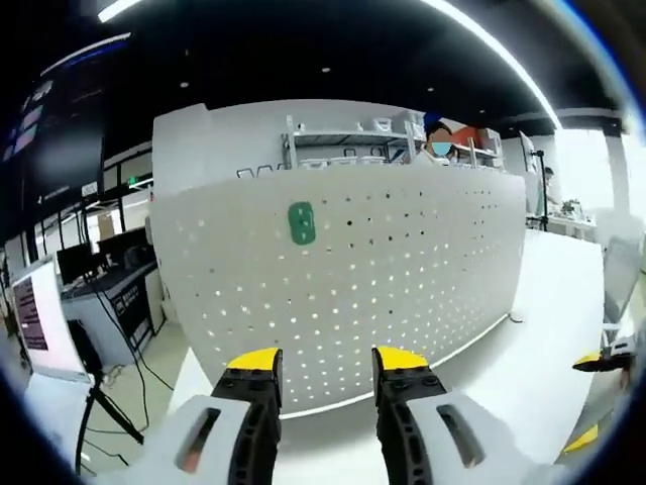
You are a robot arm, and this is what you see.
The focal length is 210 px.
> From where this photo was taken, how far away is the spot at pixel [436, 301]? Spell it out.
Thirty centimetres.
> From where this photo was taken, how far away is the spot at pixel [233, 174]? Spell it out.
Two hundred thirty-six centimetres.
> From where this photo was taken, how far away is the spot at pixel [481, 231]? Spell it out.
Thirty centimetres.
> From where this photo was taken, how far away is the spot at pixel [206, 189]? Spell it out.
Nineteen centimetres.
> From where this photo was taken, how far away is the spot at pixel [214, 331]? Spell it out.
Twenty-two centimetres.
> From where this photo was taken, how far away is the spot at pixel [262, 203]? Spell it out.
Twenty centimetres.
